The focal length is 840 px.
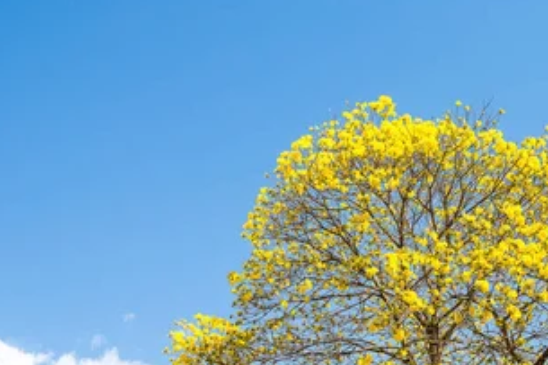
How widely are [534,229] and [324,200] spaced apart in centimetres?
287

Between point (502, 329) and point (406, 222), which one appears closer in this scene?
point (502, 329)

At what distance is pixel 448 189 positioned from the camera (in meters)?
11.0

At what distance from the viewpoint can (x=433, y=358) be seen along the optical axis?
32.3 feet

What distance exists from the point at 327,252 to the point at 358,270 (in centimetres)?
96

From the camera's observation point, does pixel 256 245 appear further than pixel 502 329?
Yes

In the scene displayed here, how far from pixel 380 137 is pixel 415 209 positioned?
3.78 feet

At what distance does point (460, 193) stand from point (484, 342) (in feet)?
7.68

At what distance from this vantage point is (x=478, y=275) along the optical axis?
29.7ft

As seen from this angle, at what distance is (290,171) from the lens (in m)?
11.1

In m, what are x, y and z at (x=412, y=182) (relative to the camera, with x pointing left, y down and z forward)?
(-1.81, 0.00, 10.87)

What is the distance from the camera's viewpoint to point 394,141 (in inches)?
421

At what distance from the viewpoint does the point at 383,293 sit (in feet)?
32.4

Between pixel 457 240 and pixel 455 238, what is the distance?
0.03m

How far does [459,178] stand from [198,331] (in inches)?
154

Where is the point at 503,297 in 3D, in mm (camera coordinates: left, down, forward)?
(-2556, 1277, 9129)

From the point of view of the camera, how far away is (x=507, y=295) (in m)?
9.00

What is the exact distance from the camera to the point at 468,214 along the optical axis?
10181mm

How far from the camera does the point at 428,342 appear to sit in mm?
9628

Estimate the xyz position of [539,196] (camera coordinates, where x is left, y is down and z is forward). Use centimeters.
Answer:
(-341, 18, 1057)
